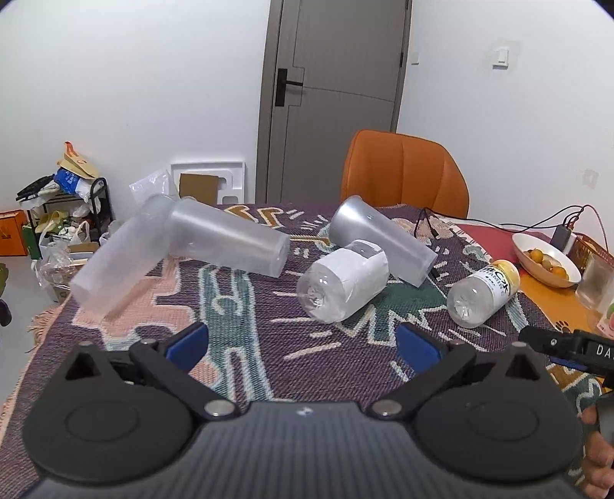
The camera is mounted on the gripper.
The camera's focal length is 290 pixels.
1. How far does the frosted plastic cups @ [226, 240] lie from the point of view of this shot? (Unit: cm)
The frosted plastic cups @ [226, 240] sit about 32.8 cm away.
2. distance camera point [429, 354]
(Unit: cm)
Roughly 10.1 cm from the viewpoint.
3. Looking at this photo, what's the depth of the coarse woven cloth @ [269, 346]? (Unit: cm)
Depth: 25.8 cm.
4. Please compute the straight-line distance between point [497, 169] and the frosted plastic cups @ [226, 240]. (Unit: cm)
approx 106.5 cm
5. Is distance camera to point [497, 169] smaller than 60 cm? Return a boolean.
False
